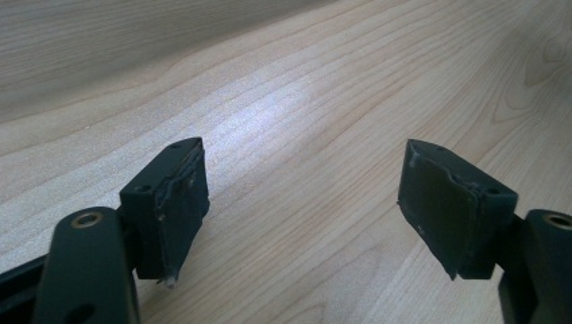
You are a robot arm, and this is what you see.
camera distance: point (408,110) less than point (447,170)?
Answer: no
What's the z-distance of point (362,14) from the camera? (in cm) Roughly is fine.
Answer: 20 centimeters, roughly.
How far back from the lens is point (254,242)? (in cm) Roughly is fine.
Answer: That's 12 centimeters.
